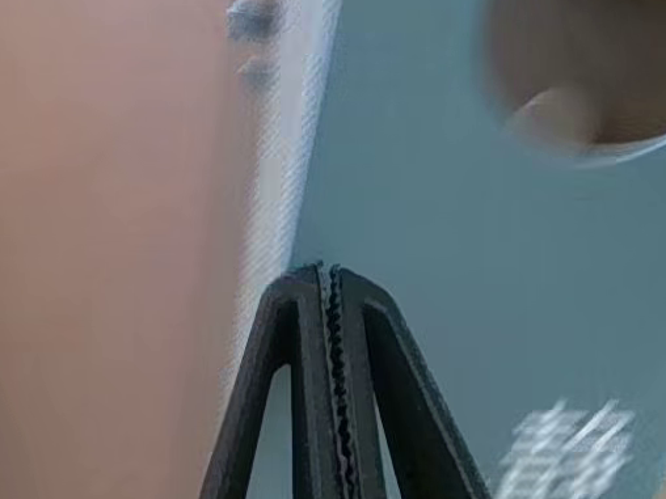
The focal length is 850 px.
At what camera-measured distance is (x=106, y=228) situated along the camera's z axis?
345mm

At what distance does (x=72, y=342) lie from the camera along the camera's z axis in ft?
1.206

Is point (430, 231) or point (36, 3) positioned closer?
point (430, 231)

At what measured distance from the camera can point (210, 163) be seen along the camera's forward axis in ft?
1.047

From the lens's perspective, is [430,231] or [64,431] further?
[64,431]

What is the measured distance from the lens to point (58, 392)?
37.8 cm

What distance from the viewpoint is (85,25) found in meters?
0.325

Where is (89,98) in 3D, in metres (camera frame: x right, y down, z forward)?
(-0.097, -0.059, 0.333)

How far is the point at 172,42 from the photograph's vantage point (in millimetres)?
313

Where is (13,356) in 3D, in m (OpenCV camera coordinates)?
(-0.151, 0.050, 0.383)

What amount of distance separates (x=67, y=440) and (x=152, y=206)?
0.129 metres

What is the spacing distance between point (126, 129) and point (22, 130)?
0.053 meters

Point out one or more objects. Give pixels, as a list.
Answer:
- sign (528, 296)

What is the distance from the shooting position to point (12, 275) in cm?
37.2

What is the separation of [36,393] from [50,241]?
78 mm

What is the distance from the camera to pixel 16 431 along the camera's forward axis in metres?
0.395

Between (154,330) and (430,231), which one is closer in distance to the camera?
(430,231)

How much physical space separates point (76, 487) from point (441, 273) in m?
0.297
